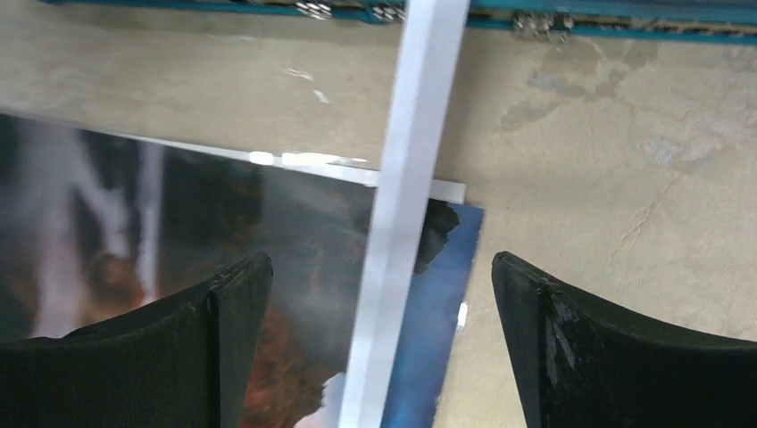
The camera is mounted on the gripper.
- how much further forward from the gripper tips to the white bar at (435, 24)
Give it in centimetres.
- Around 8.1 cm forward.
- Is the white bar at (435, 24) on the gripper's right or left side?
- Right for the white bar at (435, 24).
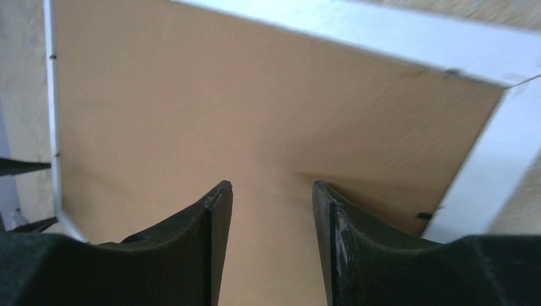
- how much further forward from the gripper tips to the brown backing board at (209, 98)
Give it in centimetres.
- Around 7.7 cm forward.
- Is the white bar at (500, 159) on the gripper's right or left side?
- Right for the white bar at (500, 159).
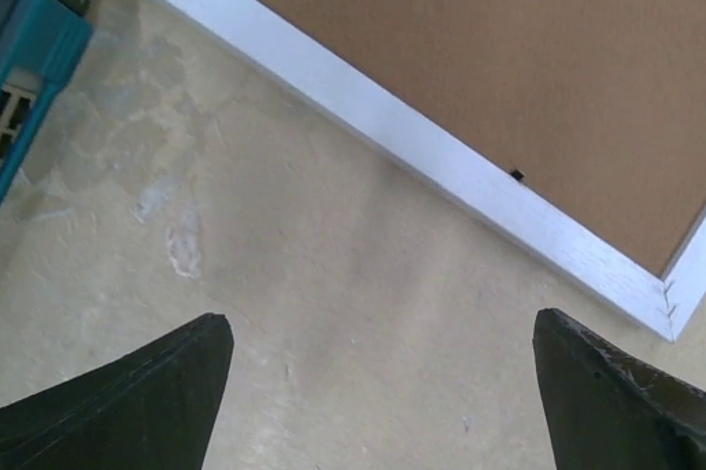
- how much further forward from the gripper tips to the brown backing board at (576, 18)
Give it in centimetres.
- Around 13.0 cm forward.
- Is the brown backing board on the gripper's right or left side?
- Right for the brown backing board.
